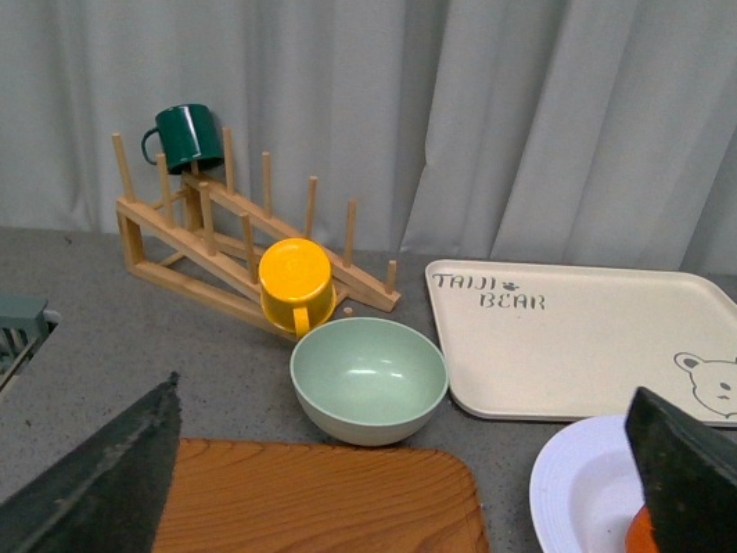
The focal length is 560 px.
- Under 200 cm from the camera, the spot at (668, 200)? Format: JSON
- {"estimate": true}
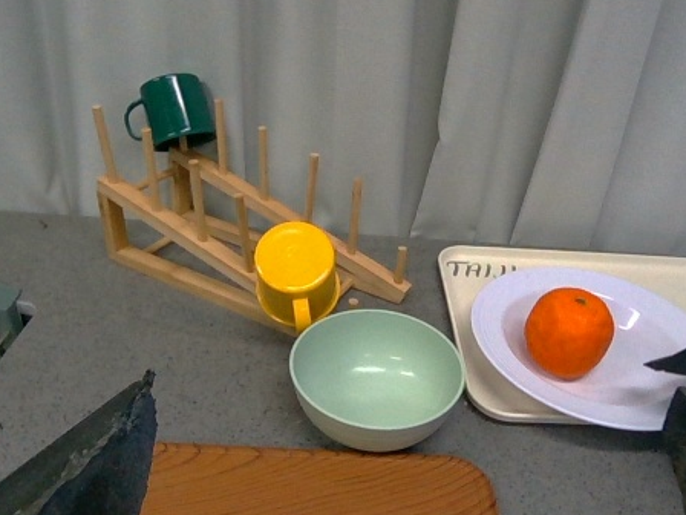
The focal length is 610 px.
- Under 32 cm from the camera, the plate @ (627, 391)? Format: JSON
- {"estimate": false}
